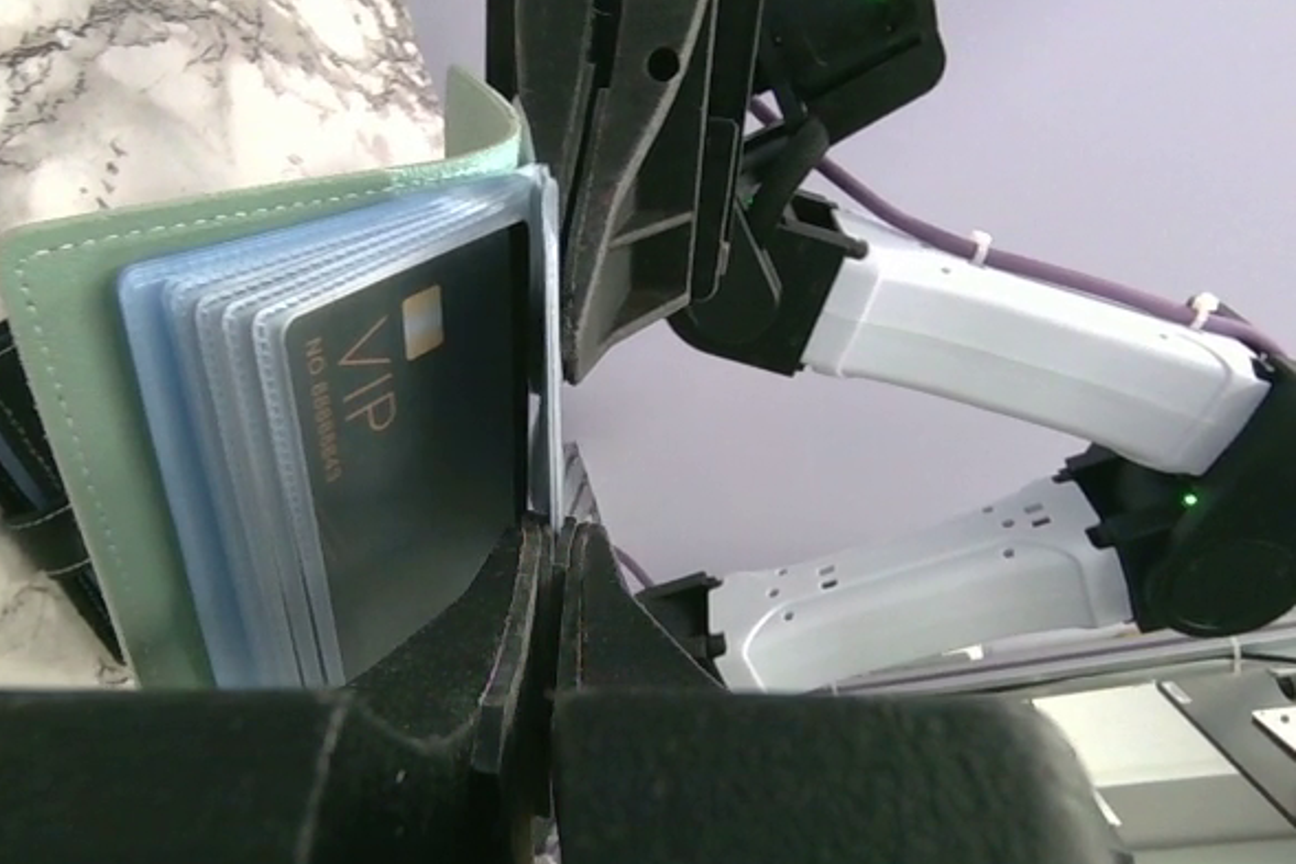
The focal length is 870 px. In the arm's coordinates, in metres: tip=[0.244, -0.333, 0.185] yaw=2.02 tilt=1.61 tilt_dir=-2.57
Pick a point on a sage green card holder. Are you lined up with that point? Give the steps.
Sage green card holder: at (56, 269)
Where the gripper would land, going straight down: (446, 568)
Error right in the image ≈ -0.074 m
Error up in the image ≈ -0.002 m
Image right, in the arm's axes = (cos(yaw), sin(yaw)) = (cos(2.02), sin(2.02)) = (-0.434, 0.901)
Image up, in the arm's axes = (-sin(yaw), cos(yaw)) = (-0.901, -0.434)
Move = error right · image right + error up · image up = -0.074 · (-0.434, 0.901) + (-0.002) · (-0.901, -0.434) = (0.034, -0.066) m
New position = tip + move = (0.244, -0.333) + (0.034, -0.066) = (0.278, -0.399) m
Distance to move = √(0.034² + (-0.066)²) = 0.074 m
Lined up (within 0.02 m)? 0.074 ≥ 0.02, so no
